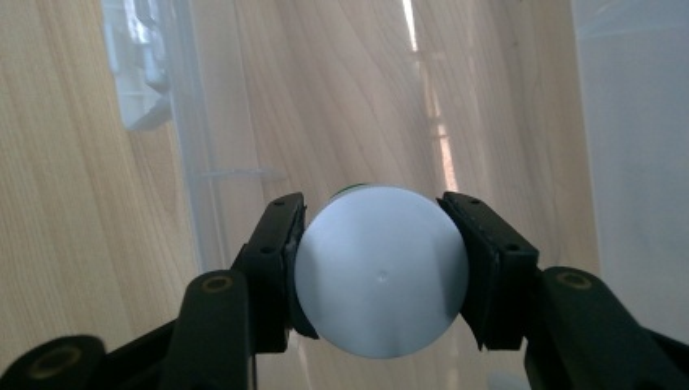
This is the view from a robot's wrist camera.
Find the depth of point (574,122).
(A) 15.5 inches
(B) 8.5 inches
B
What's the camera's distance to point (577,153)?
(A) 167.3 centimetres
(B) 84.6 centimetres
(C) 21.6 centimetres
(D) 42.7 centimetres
C
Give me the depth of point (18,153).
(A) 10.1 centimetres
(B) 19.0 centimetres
B
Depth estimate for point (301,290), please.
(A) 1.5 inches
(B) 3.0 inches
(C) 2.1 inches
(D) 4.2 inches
B
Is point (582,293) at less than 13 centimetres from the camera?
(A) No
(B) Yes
B
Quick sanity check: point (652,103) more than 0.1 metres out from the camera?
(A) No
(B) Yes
B
